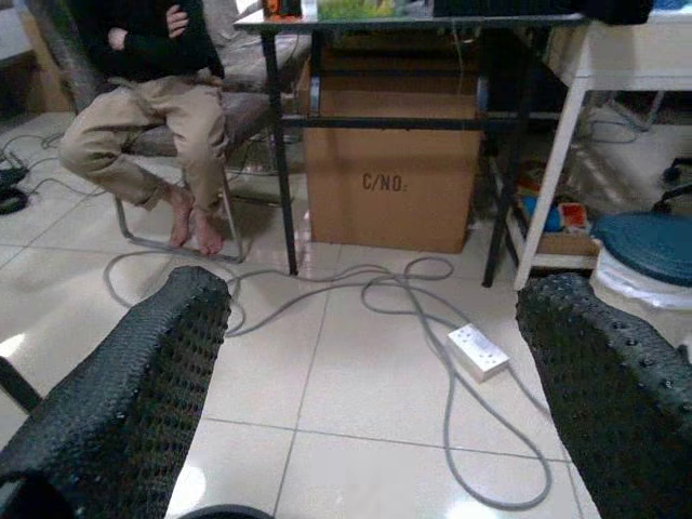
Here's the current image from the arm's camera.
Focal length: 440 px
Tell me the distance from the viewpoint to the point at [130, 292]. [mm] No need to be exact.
1239 mm
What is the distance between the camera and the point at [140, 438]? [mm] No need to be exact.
60 mm
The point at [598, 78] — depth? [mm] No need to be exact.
899 mm
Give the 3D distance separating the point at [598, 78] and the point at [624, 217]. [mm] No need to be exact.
310 mm
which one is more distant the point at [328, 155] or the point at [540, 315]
the point at [328, 155]
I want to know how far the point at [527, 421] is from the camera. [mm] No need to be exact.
915 mm
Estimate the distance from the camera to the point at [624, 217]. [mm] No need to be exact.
980 mm
